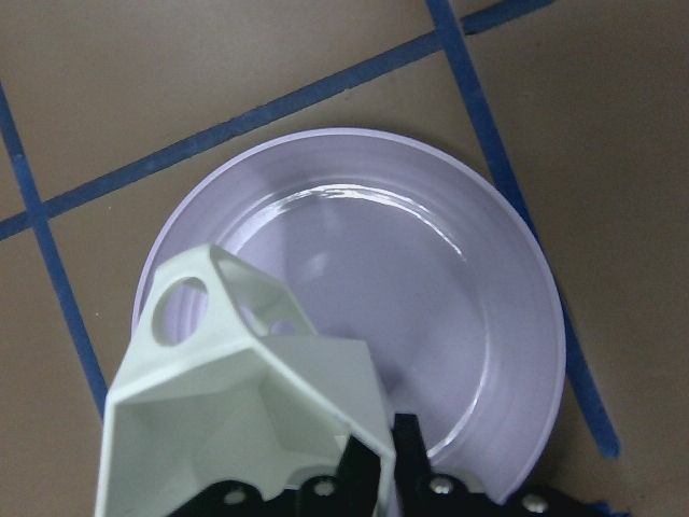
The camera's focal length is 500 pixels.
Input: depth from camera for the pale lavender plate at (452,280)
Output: 23.9 centimeters
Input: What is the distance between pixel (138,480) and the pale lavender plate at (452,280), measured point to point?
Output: 15.5 centimeters
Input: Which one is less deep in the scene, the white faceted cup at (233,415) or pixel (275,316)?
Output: the white faceted cup at (233,415)
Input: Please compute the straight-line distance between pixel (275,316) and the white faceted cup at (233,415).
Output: 6.6 centimeters
